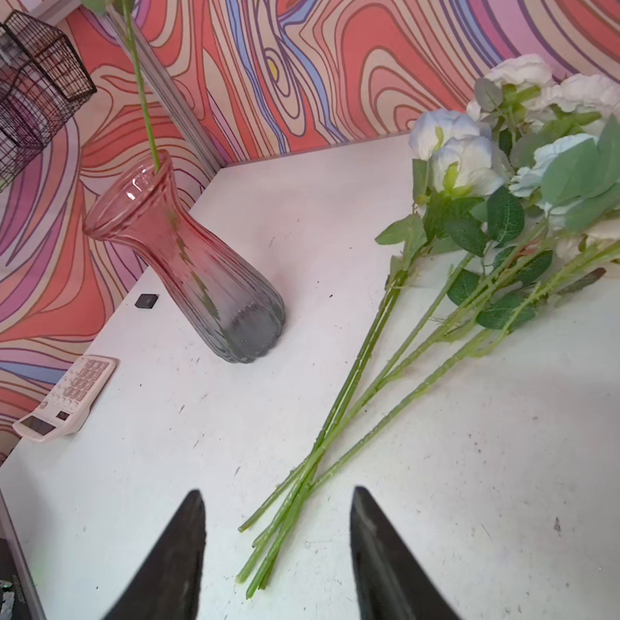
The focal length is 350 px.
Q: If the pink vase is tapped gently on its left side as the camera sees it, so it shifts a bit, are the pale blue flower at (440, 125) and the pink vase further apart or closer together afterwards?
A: closer together
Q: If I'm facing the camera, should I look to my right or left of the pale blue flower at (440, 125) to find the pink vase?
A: right
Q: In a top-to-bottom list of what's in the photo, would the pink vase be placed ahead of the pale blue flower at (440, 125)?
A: no
